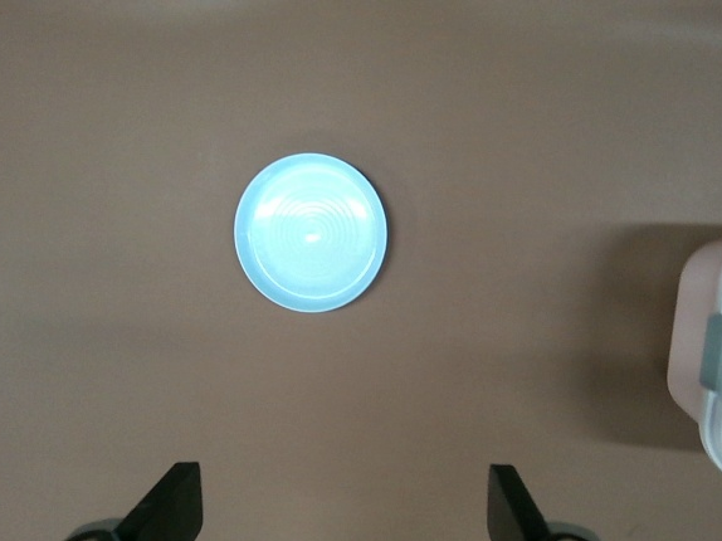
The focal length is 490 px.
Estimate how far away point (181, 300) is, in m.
0.626
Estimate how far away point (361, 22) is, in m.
0.549
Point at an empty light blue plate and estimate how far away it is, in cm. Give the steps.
Position in the image: (311, 232)
Opposite edges: (311, 154), (311, 312)
Apparent size = 312 - 154 = 158 px
Actual size: about 18.6 cm
Distance = focal length * actual size / apparent size = 490 * 18.6 / 158 = 57.7 cm
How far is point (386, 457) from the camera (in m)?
0.616
